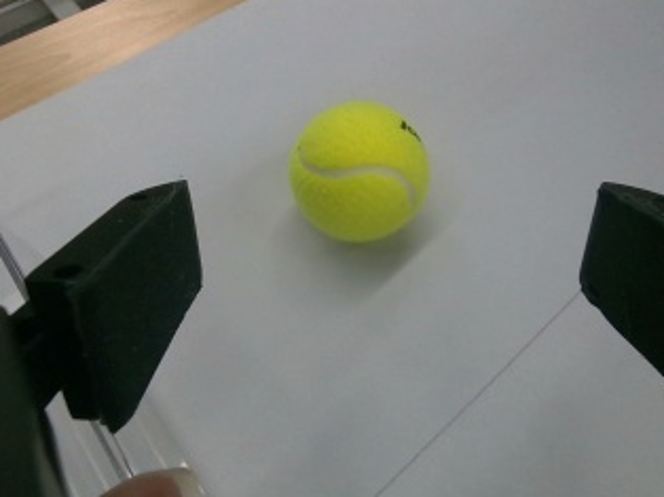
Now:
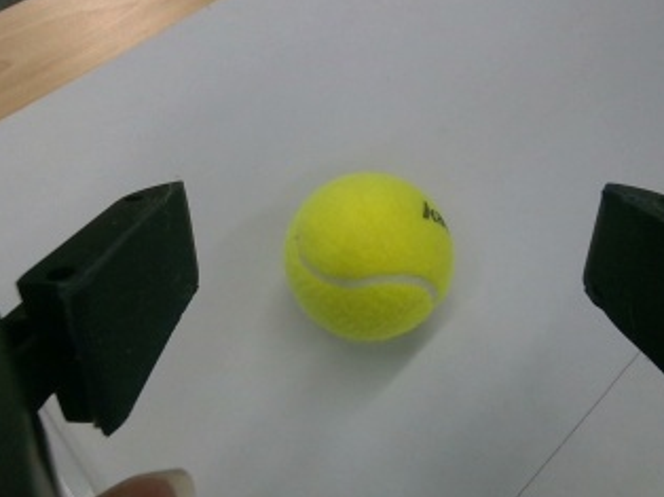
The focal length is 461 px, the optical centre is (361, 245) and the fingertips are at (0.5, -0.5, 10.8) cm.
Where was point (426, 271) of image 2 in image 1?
[402, 167]
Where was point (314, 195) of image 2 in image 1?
[314, 119]
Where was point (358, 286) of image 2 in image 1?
[346, 175]
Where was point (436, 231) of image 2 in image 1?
[412, 140]
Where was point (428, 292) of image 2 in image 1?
[405, 188]
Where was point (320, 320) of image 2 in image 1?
[317, 216]
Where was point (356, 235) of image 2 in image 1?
[345, 136]
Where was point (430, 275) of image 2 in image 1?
[406, 171]
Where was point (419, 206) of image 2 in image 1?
[398, 121]
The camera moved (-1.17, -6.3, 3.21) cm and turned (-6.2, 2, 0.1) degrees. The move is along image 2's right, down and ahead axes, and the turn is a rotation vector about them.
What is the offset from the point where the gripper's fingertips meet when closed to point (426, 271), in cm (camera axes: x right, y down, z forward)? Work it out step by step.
Same point in image 1: (402, 167)
Lens distortion: small
With the camera's turn undone = (402, 167) rotated by (6.2, -2, -0.1) degrees = (386, 115)
Parallax in y = 115 - 271 = -156 px
Pixels from centre = 115 - 245 = -130 px
Depth = (focal length × move down - pixels from centre × move ahead) / parallax = (461 × (-6.3) - (-130) × 3.21) / (-156) = (-2904.3 - (-417.3)) / (-156) = -2487 / (-156) = 15.9 cm
Right of the camera = (x - centre x) × depth / focal length = (426 - 361) × 15.9 / 461 = 2.2 cm
Down from the camera = (y - centre y) × depth / focal length = (271 - 245) × 15.9 / 461 = 0.9 cm
Offset = (right, down, depth) - fingertips = (2.2, 0.9, 15.9) - (0.5, -0.5, 10.8) = (1.7, 1.4, 5.1) cm
Between the fingers? no
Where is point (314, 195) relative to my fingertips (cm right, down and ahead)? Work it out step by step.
Same point in image 1: (314, 119)
Lens distortion: small
With the camera's turn undone = (314, 119) rotated by (6.2, -2, -0.1) degrees = (295, 63)
Parallax in y = 63 - 195 = -132 px
Pixels from centre = 63 - 245 = -182 px
Depth = (focal length × move down - pixels from centre × move ahead) / parallax = (461 × (-6.3) - (-182) × 3.21) / (-132) = (-2904.3 - (-584.22)) / (-132) = -2320.08 / (-132) = 17.6 cm
Right of the camera = (x - centre x) × depth / focal length = (314 - 361) × 17.6 / 461 = -1.8 cm
Down from the camera = (y - centre y) × depth / focal length = (195 - 245) × 17.6 / 461 = -1.9 cm
Offset = (right, down, depth) - fingertips = (-1.8, -1.9, 17.6) - (0.5, -0.5, 10.8) = (-2.3, -1.4, 6.8) cm
Between the fingers? no
